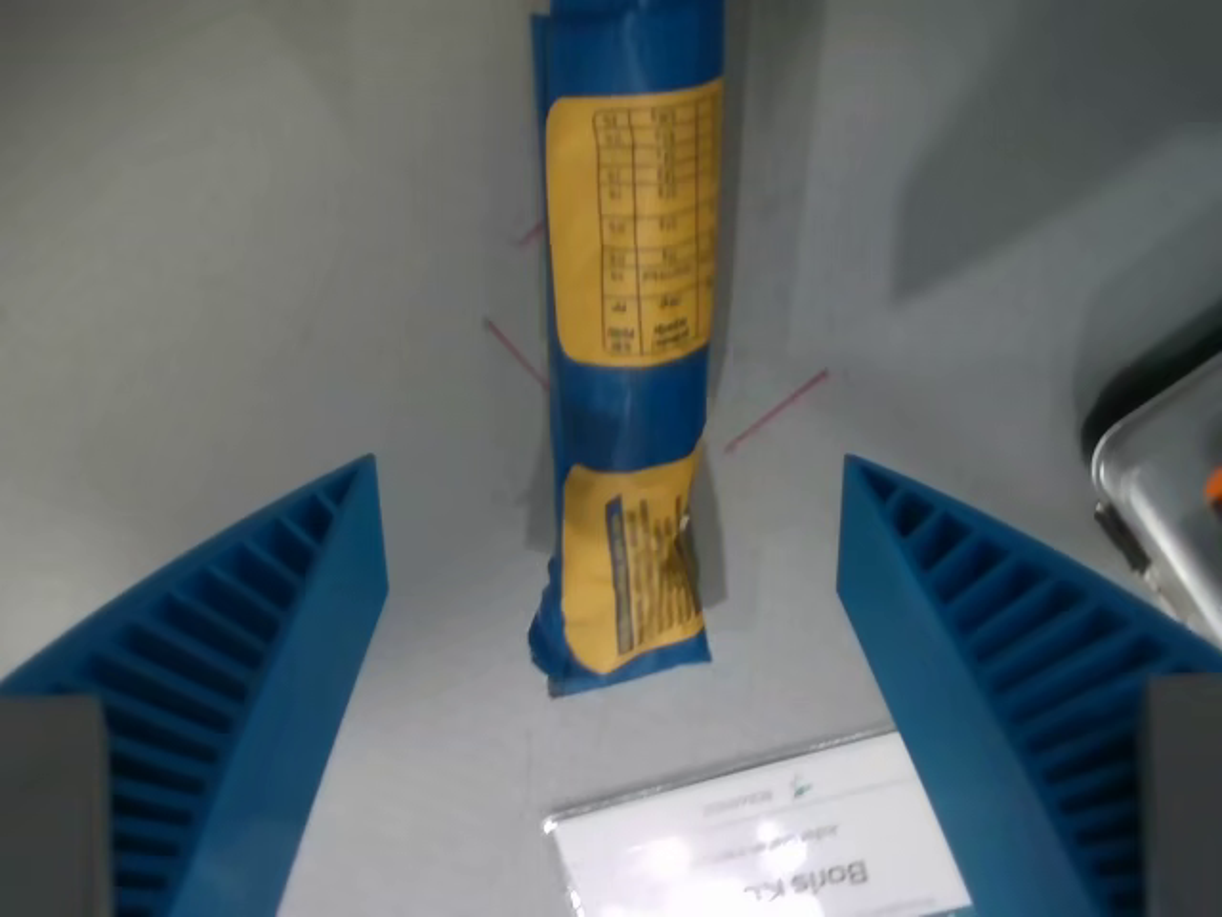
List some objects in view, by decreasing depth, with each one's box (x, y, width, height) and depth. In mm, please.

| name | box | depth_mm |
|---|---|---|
| white name badge | [544, 734, 430, 183] | 300 |
| metal box | [1092, 355, 130, 287] | 242 |
| blue plastic food package | [529, 0, 195, 693] | 198 |

